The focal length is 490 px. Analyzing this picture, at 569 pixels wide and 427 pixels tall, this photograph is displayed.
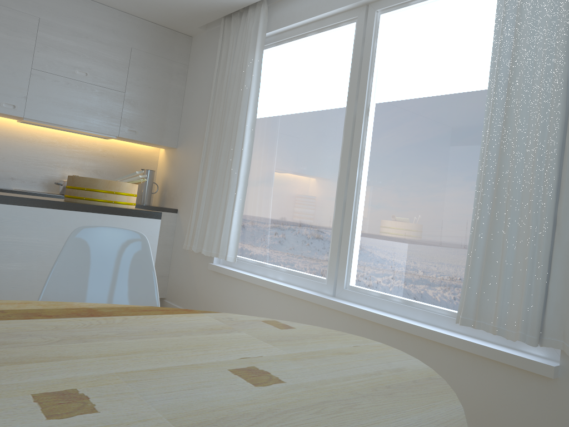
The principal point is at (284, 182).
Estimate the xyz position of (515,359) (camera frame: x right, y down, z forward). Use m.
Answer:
(0.99, 0.76, 2.11)

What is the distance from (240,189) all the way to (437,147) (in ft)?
5.47

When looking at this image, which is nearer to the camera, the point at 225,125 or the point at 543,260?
the point at 543,260

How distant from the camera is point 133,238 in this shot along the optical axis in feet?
5.83

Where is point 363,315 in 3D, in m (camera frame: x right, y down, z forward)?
(0.44, 0.75, 2.77)

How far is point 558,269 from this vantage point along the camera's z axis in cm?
200

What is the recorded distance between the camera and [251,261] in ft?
12.6

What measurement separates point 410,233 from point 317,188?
85 centimetres

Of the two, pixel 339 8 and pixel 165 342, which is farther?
pixel 339 8

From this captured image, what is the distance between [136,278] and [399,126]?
6.01 feet

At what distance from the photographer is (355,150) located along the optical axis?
10.3 ft

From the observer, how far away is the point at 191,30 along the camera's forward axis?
4823mm

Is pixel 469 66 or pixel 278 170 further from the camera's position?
pixel 278 170

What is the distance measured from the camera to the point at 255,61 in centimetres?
395

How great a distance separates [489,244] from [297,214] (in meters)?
1.58

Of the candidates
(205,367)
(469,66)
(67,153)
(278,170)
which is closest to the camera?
(205,367)

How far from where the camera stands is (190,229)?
14.2 feet

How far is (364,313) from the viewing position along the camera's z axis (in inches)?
109

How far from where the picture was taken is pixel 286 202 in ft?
12.0

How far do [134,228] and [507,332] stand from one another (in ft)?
6.09

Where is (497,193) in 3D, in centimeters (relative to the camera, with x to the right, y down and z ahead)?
(96, 5, 222)

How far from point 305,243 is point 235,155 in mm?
974

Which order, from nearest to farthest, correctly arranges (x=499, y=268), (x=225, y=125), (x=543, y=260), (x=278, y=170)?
(x=543, y=260), (x=499, y=268), (x=278, y=170), (x=225, y=125)
